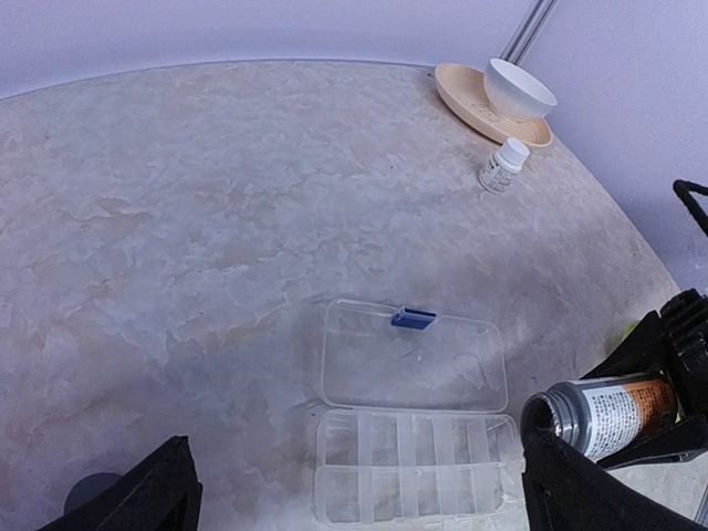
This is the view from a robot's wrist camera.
Prompt: If you pan a magnifier downward starting at the photo's top edge, which of the small white bottle near [505, 165] or the blue latch does it pass over first?
Options: the blue latch | the small white bottle
Response: the small white bottle

Prompt: To centre the small white bottle near [505, 165] in a zoomed-in view, which direction should the view window pan, left or right?
Options: left | right
Response: right

